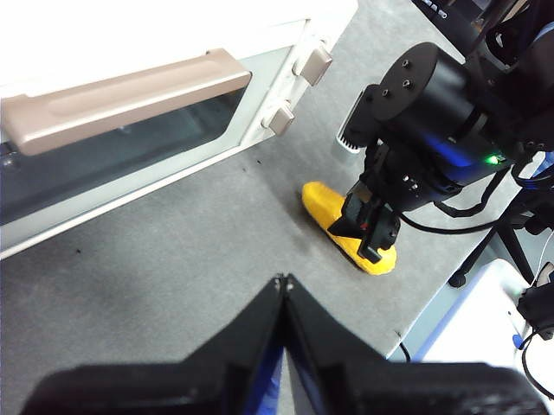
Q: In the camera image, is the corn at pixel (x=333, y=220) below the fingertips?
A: No.
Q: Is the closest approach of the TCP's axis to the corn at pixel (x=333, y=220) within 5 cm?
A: no
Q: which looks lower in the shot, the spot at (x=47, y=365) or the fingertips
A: The spot at (x=47, y=365).
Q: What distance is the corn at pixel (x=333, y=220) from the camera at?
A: About 42.7 cm.
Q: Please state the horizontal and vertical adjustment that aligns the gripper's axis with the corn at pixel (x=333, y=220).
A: Right 5.4 cm, down 9.2 cm.
